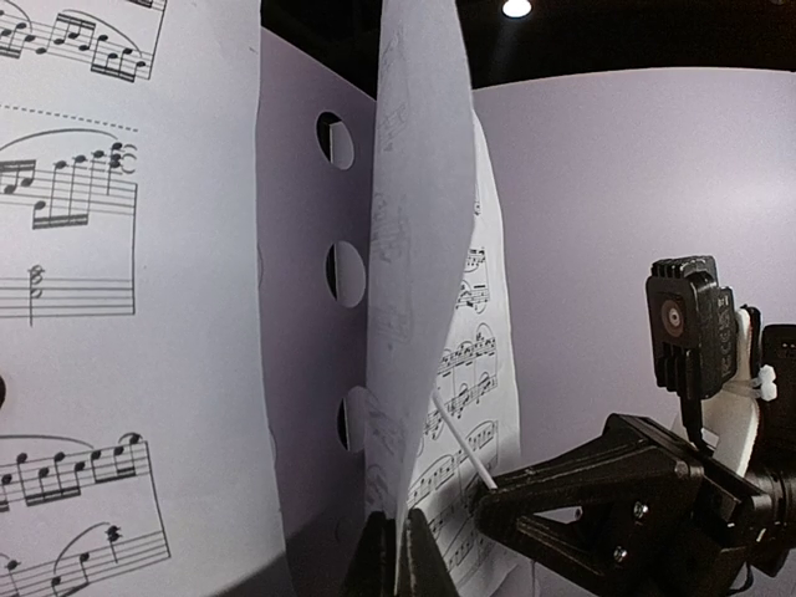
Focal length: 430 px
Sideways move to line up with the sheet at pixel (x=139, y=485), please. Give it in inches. From here, 1.8in left.
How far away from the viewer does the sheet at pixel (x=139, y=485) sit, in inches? The depth is 2.4in.
